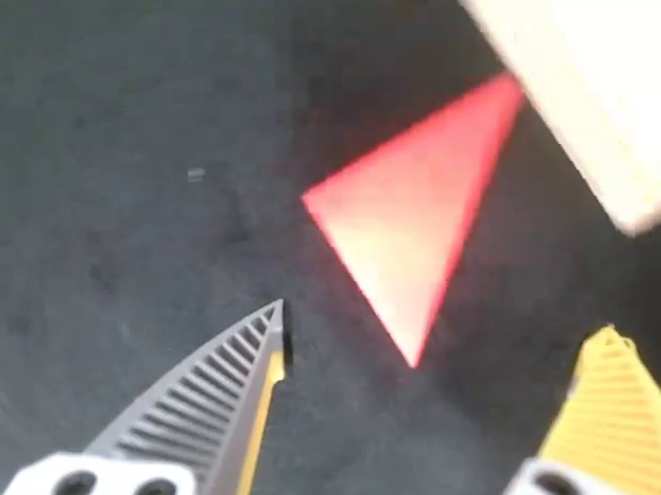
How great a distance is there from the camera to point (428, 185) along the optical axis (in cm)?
15.4

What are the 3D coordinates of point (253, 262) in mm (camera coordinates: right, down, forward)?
(-27, 5, 168)

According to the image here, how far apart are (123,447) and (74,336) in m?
0.119

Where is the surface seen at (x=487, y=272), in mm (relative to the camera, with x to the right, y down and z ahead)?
(51, 8, 163)

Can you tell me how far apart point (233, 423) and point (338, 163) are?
0.091 metres

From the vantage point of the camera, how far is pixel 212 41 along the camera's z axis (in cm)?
14.7

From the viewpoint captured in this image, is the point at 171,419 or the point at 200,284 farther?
the point at 200,284

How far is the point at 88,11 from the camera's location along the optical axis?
146 millimetres

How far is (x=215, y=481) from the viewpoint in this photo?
76mm

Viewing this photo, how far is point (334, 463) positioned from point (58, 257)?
0.129 meters

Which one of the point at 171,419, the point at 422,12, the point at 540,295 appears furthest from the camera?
the point at 540,295

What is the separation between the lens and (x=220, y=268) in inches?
6.66

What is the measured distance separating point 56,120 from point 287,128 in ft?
0.248

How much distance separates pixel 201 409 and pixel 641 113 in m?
0.138

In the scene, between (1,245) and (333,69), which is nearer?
(333,69)

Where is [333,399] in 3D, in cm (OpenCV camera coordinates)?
(0.1, 5.7, 18.3)

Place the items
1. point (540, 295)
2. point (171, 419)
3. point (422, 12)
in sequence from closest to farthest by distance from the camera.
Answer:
point (171, 419)
point (422, 12)
point (540, 295)

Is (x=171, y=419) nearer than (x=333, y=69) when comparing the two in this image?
Yes

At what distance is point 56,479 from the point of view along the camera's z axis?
2.71 inches

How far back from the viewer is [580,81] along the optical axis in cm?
13.7

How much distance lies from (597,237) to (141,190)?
148 mm

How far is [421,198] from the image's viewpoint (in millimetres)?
156

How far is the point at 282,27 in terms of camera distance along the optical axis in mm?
145
